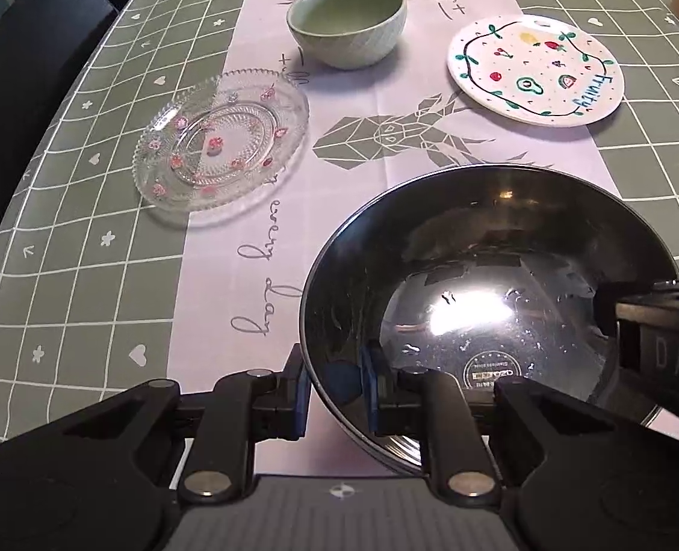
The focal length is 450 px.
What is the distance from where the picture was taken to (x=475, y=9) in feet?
1.183

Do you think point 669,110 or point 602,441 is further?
point 669,110

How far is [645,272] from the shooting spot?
13.6 centimetres

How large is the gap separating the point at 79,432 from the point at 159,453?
1.6cm

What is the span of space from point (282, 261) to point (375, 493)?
223 millimetres

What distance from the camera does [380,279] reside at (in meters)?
0.176

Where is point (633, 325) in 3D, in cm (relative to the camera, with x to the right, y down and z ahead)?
(6.4, 1.2, 8.2)

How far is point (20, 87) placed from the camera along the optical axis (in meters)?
0.410

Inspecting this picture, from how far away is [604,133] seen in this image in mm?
271

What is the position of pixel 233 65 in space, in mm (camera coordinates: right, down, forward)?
(-100, -197, 384)

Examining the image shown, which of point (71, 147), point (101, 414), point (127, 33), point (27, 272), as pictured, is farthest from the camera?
point (127, 33)

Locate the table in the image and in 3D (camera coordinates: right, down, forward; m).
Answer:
(111, 206), at (-0.186, -0.054, 0.330)

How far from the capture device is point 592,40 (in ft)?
0.987

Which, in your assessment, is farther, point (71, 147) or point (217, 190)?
point (71, 147)

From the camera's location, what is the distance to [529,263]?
0.575 ft

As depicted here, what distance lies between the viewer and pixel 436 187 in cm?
17.3

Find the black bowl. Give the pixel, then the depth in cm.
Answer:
[484, 290], 17.8 cm

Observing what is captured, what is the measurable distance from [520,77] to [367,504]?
33.4 centimetres

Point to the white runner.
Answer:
(424,67)

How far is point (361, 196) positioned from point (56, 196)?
28.6 cm
